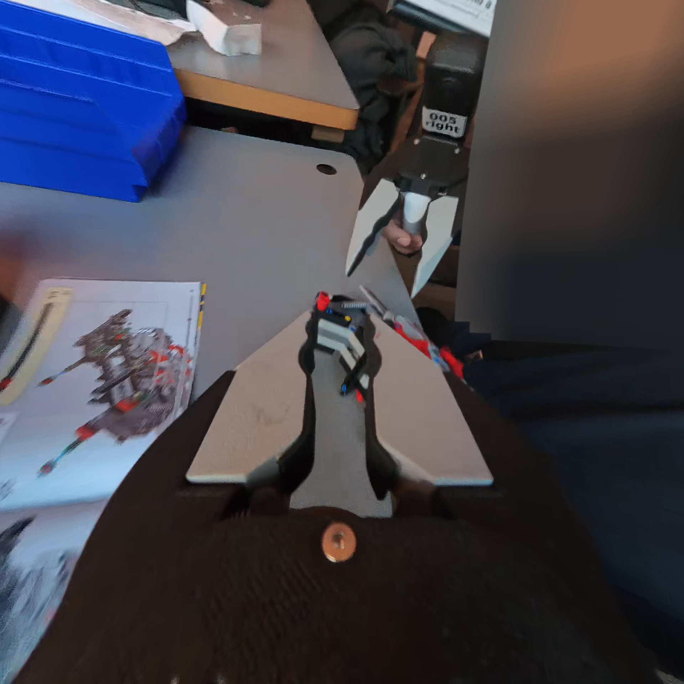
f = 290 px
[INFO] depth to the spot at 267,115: 19.8 in
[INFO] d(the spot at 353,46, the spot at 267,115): 26.5 in
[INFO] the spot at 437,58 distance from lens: 8.0 in
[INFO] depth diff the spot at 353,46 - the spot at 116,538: 33.1 in
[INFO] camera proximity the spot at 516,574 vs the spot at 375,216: the spot at 516,574
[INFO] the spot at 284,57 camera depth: 22.4 in
